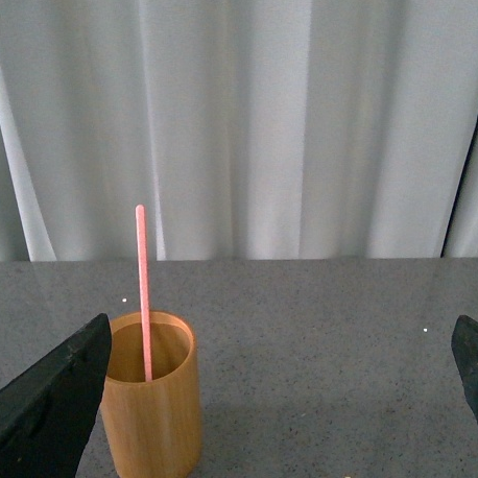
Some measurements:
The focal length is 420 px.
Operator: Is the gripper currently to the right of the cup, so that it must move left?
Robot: yes
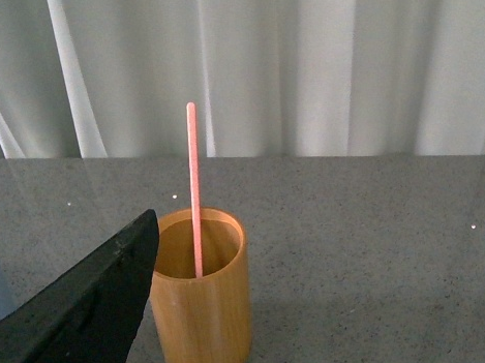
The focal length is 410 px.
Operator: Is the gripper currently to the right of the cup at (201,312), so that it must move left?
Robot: yes
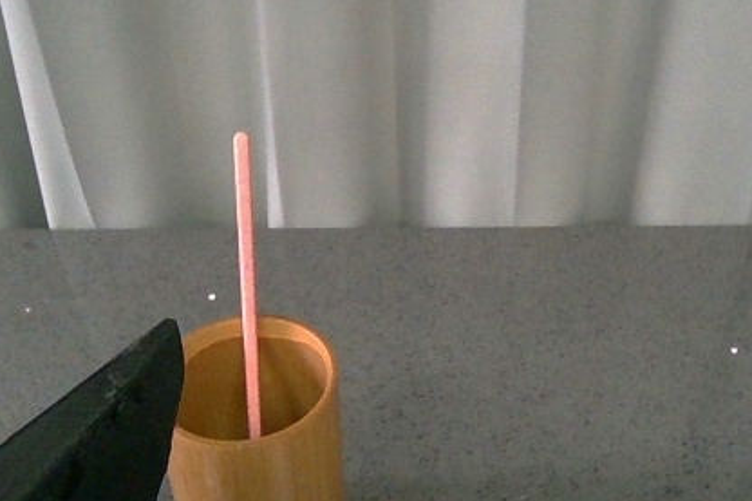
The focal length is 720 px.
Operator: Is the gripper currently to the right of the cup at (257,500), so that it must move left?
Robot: yes
